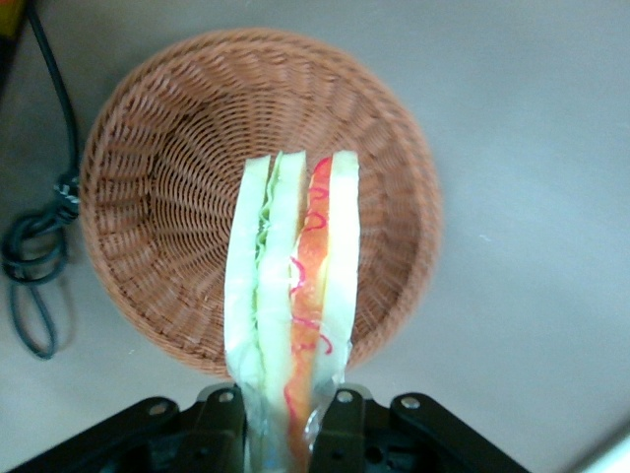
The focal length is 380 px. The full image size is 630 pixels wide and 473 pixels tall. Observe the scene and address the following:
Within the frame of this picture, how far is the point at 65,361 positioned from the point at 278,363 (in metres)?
0.414

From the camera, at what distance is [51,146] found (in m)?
0.354

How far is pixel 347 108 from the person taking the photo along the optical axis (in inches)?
11.72

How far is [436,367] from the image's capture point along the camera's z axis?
392mm

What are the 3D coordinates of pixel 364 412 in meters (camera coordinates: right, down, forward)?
(0.014, 0.049, 0.110)

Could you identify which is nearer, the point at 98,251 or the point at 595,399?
the point at 98,251

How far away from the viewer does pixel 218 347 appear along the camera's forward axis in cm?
35.8

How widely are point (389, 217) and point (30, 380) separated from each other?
1.471 feet

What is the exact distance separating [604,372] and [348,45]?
396 mm

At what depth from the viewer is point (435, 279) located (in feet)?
1.191

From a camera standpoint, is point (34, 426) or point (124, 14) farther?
point (34, 426)

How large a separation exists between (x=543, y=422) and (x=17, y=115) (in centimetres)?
60.1

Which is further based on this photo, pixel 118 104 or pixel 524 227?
pixel 524 227

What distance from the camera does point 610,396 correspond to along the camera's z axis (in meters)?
0.386

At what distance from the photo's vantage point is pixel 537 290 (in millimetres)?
358

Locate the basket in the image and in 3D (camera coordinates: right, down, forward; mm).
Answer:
(157, 177), at (-143, -57, 340)

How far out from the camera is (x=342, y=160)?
173 mm

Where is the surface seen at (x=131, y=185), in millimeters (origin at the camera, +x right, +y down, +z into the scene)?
(-163, -49, 334)

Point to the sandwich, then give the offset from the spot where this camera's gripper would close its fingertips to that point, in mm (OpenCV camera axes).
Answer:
[291, 296], offset (3, -33, -27)
